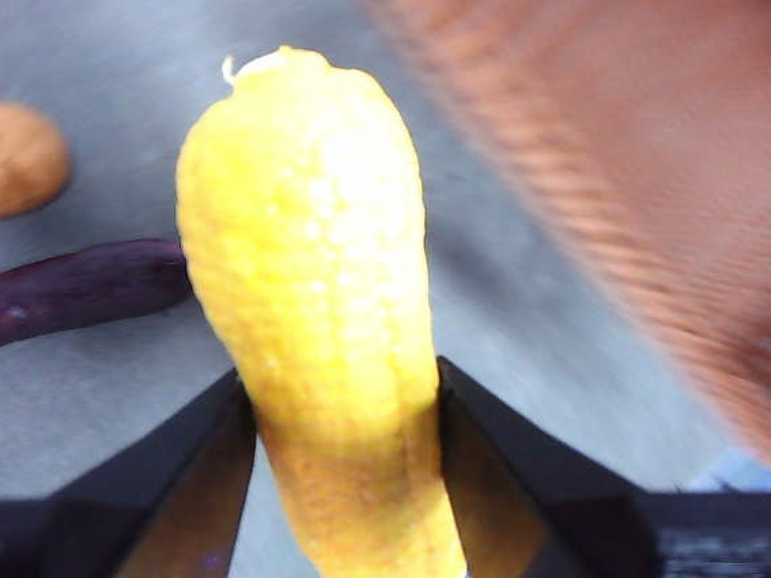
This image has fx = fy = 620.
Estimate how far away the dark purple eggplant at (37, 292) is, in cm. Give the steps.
Physical span ~ 3.6 cm
Opposite edges: (31, 265), (47, 332)
Span in pixels = sqrt((47 - 31)**2 + (332 - 265)**2) = 69 px
Depth = focal length * physical span / span in pixels = 620 * 3.6 / 69 = 32.3 cm
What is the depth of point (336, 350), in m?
0.134
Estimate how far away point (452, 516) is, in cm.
16.9
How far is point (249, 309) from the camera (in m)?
0.132
